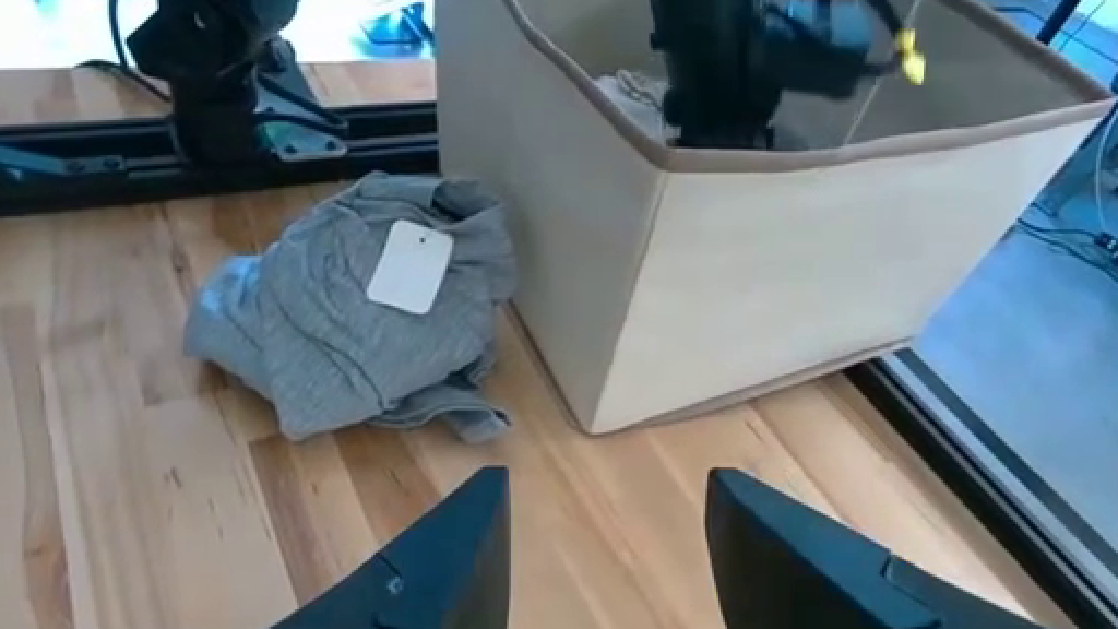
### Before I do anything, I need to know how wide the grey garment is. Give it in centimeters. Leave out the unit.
16.8

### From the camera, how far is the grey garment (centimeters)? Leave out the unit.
37.0

